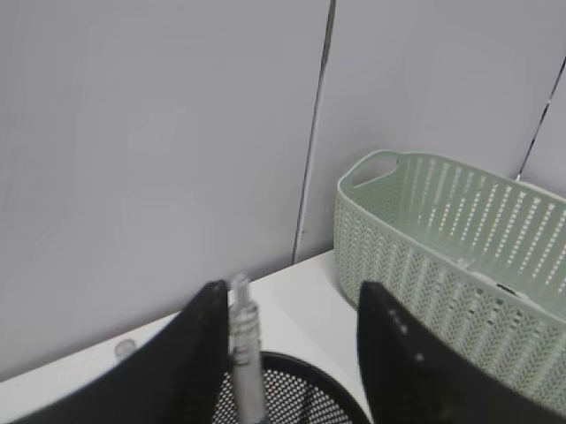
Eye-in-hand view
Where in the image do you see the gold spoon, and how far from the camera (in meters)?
No gold spoon in view

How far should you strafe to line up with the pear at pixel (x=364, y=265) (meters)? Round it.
Not in frame

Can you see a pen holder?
Yes

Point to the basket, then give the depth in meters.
(x=443, y=238), 0.41 m

